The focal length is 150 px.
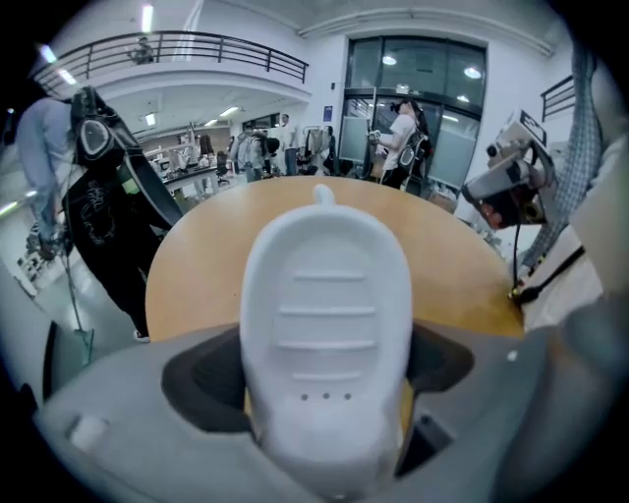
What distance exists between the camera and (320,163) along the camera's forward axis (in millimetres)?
3260

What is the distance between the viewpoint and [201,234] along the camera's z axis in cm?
23.9

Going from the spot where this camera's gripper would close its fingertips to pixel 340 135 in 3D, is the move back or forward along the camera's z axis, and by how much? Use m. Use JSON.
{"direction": "forward", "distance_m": 2.838}

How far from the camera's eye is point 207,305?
13.3 cm

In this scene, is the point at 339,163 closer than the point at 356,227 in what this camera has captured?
No

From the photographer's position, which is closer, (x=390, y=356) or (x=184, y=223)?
(x=390, y=356)

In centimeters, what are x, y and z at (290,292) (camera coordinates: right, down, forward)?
(-1.2, 1.9, 6.3)

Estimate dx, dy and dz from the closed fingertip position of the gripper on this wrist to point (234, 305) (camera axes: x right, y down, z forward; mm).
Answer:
(-93, 3, 26)

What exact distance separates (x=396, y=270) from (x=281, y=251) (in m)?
0.052

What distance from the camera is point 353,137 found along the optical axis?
283.9 cm

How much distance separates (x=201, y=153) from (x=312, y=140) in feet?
8.207

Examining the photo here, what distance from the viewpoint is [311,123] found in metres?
2.973

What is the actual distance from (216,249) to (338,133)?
3.858 meters

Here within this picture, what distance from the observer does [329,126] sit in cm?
276.6

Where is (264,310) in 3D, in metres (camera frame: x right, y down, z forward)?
(-0.023, 0.027, 0.061)

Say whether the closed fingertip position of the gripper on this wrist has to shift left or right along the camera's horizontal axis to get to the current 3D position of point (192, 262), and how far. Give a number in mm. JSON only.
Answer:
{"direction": "left", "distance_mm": 192}

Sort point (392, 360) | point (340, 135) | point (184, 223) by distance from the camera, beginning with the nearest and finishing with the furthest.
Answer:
point (392, 360)
point (184, 223)
point (340, 135)

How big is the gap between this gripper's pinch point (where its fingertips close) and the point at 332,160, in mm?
3716

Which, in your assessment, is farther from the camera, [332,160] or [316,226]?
[332,160]

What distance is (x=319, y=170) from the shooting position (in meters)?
3.377

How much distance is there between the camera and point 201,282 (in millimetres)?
155

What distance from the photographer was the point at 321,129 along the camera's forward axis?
2813 millimetres

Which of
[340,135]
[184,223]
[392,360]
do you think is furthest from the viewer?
[340,135]

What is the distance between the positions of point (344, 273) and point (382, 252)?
1.9cm

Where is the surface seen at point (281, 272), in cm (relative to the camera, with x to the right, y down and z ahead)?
(-1.6, 1.0, 6.4)

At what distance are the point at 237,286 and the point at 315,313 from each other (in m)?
0.131

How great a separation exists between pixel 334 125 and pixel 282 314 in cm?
395.7
